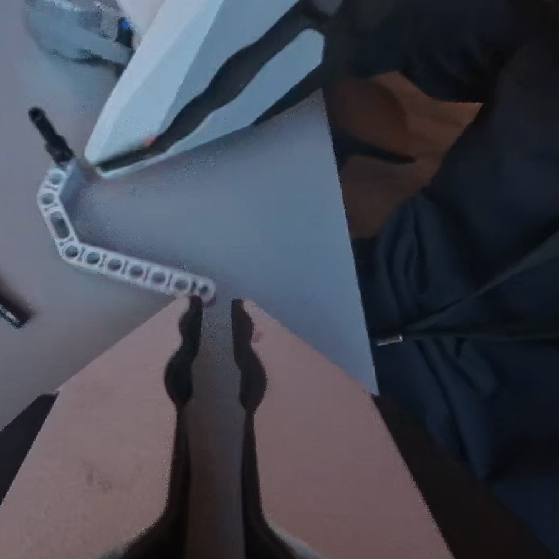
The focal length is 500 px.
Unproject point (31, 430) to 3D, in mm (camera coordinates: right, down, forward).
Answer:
(-43, 27, 80)

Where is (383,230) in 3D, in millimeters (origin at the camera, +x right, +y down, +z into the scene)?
(71, -30, 379)

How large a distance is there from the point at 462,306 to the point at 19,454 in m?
0.266

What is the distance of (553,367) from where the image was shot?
0.266 metres

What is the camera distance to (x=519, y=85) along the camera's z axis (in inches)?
12.90

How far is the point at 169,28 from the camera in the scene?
0.531 feet

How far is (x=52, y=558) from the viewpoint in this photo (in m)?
0.059

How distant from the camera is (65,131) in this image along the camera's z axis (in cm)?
20.5

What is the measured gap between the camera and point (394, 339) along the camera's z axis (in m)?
0.307

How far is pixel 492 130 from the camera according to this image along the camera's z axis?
0.331 metres

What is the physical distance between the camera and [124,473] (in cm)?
7.3

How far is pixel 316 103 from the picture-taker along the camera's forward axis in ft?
1.059

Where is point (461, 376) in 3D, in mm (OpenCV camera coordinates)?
(99, 58, 291)
